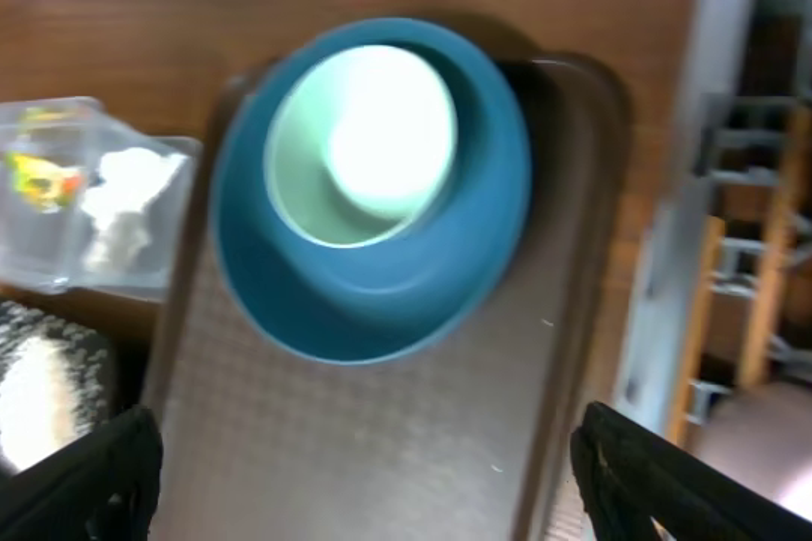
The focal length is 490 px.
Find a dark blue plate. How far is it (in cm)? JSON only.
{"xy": [355, 305], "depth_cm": 31.8}
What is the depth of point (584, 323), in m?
0.254
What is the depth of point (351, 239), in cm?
29.3
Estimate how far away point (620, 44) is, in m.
0.267
